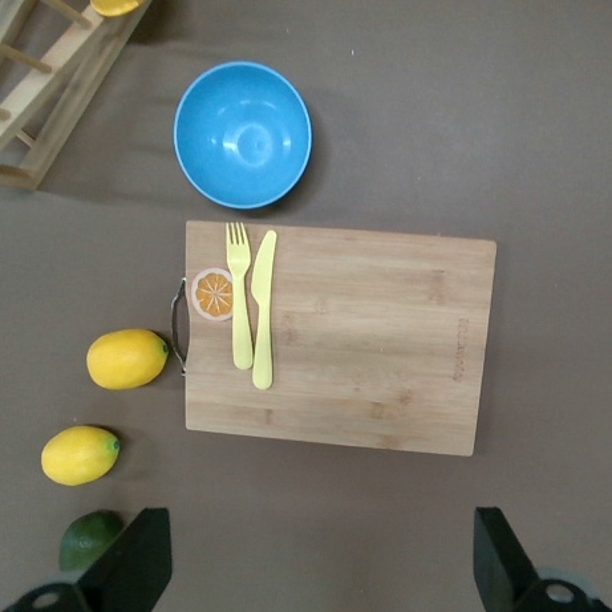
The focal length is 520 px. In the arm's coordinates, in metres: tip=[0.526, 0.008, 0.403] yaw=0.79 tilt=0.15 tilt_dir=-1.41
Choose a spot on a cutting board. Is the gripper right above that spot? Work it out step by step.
Cutting board: pixel (380, 312)
Going straight down, the gripper lands at: (378, 305)
Gap right in the picture ~ 0.001 m
Gap up in the picture ~ -0.007 m
Picture right, in the arm's axes = (cos(yaw), sin(yaw)) = (cos(0.79), sin(0.79)) = (0.704, 0.710)
Picture up, in the arm's axes = (-sin(yaw), cos(yaw)) = (-0.710, 0.704)
Move = gap right * picture right + gap up * picture up = 0.001 * (0.704, 0.710) + (-0.007) * (-0.710, 0.704) = (0.006, -0.004) m
Target = tip + move = (0.526, 0.008) + (0.006, -0.004) = (0.532, 0.004) m
Distance to move = sqrt(0.006**2 + (-0.004)**2) = 0.007 m
Lined up (within 0.02 m)? 0.007 < 0.02, so yes
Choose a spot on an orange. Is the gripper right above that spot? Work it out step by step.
Orange: pixel (211, 286)
Going straight down, the gripper lands at: (378, 305)
Gap right in the picture ~ -0.179 m
Gap up in the picture ~ 0.024 m
Picture right, in the arm's axes = (cos(yaw), sin(yaw)) = (cos(0.79), sin(0.79)) = (0.704, 0.710)
Picture up, in the arm's axes = (-sin(yaw), cos(yaw)) = (-0.710, 0.704)
Move = gap right * picture right + gap up * picture up = -0.179 * (0.704, 0.710) + 0.024 * (-0.710, 0.704) = (-0.143, -0.110) m
Target = tip + move = (0.526, 0.008) + (-0.143, -0.110) = (0.383, -0.102) m
Distance to move = sqrt((-0.143)**2 + (-0.110)**2) = 0.180 m
Lined up (within 0.02 m)? 0.180 >= 0.02, so no
